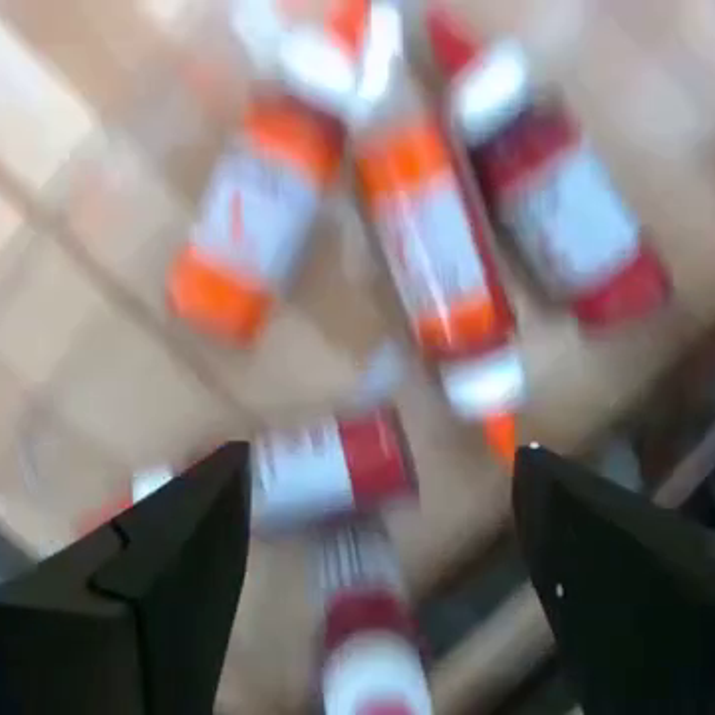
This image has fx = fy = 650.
Query: sideways + vertical offset from gripper axis to the red cap near (453, 48)
No need to be exact. Use a full sentence.
Result: For a straight-on approach to the red cap near (453, 48), shift the end effector 3 centimetres to the right and 8 centimetres up.
Query: How much up-down offset separates the small bottle near (428, 217) from the TCP's approach line in the tool frame? No need to be exact. Use a full sentence.
Result: The vertical component of the small bottle near (428, 217)'s offset from the gripper axis, in the wrist image, is 3 centimetres up.
Query: Estimate how much forward motion is left before the fingertips draw level with the red cap near (453, 48). No need to be exact. Use a full sentence.
Result: Along where the gripper points, the separation between its tips and the red cap near (453, 48) is 13 centimetres.
Query: How much more forward travel do the fingers need to be level with the small bottle near (428, 217)? No need to be exact. Use a full sentence.
Result: Looking down the gripper's axis, the fingertips are behind the small bottle near (428, 217) by 11 centimetres.
Query: What's the sideways correction so the jaws line up with the small bottle near (428, 217)? No need to be exact. Use a full sentence.
Result: The TCP must translate sideways to align with the small bottle near (428, 217), by 2 centimetres to the right.
